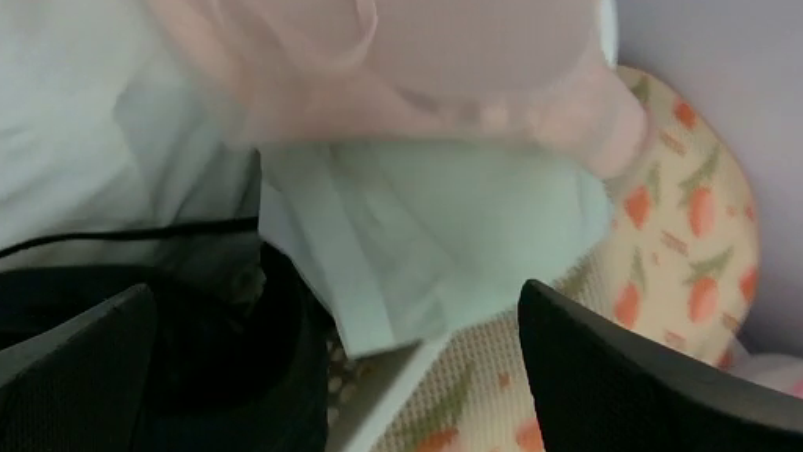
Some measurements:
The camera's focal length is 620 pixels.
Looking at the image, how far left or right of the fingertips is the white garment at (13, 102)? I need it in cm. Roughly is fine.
9cm to the left
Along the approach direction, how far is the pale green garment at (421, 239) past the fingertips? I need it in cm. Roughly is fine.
about 4cm
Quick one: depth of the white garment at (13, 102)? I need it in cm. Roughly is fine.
about 18cm
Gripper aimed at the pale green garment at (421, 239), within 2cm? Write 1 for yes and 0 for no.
0
